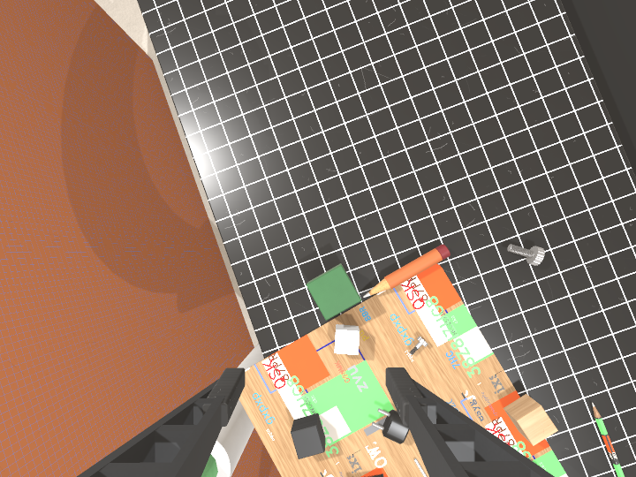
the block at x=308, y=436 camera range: 42.6 centimeters
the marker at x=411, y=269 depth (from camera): 44.1 centimeters
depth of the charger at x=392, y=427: 43.2 centimeters
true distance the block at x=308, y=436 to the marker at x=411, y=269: 24.1 centimeters
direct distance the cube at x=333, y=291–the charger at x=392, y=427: 18.7 centimeters
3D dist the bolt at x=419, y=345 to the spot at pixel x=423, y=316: 3.8 centimeters
